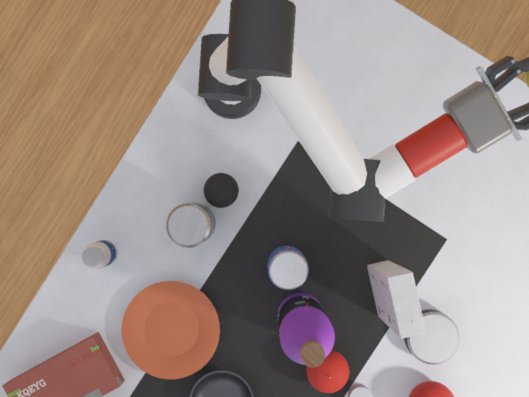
Operator: I need to know: is the bottle at (305, 330) nearer the camera than pixel (332, 32) is? Reply YES or NO.
Robot: YES
Operator: What depth does the camera see the box at (70, 373) at?
Robot: Estimated at 44.7 inches.
Operator: Tell me the depth offset from pixel (330, 138) to pixel (299, 42).
Robot: I'd say 12.6 inches.
Operator: The box at (70, 373) and pixel (72, 74): distance?
Robot: Close to 43.3 inches.
Operator: Which one is closer up, pixel (72, 74) or the can at (436, 339)?
Robot: The can at (436, 339) is in front.
Operator: Let me know the depth of the plate at (170, 330).
Robot: Maybe 46.1 inches.
Operator: Give me the range from the camera to pixel (264, 189).
Robot: Roughly 46.3 inches.
